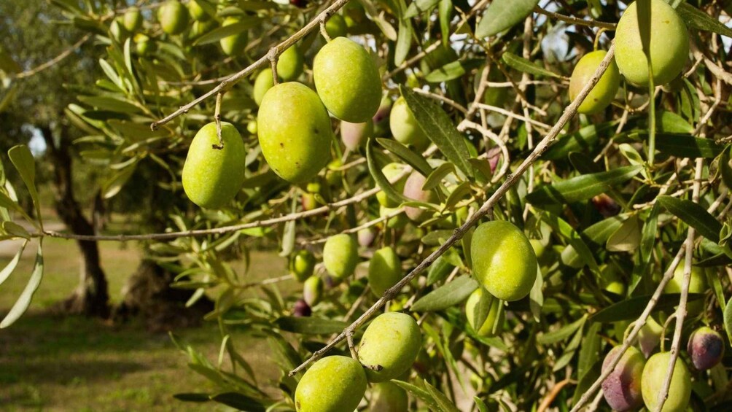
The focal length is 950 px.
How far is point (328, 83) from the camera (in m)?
0.255
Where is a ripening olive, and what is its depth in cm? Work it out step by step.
Location: (294, 132)
Edges: (285, 82), (303, 181)
Span in the image = sqrt((303 - 285)**2 + (181 - 82)**2) = 101 px
True span ~ 2.6 cm
Depth = focal length * true span / span in the image = 950 * 2.6 / 101 = 24.5 cm
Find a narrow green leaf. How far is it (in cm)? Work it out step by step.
Location: (580, 187)
Edges: (528, 200), (641, 168)
Span in the image = sqrt((641 - 528)**2 + (200 - 168)**2) = 117 px
True span ~ 3.9 cm
Depth = focal length * true span / span in the image = 950 * 3.9 / 117 = 31.7 cm
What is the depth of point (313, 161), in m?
0.250
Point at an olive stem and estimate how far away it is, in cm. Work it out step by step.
Location: (473, 217)
Edges: (291, 375), (613, 44)
Span in the image = sqrt((613 - 291)**2 + (375 - 44)**2) = 462 px
True span ~ 11.8 cm
Depth = focal length * true span / span in the image = 950 * 11.8 / 462 = 24.3 cm
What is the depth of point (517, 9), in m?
0.258
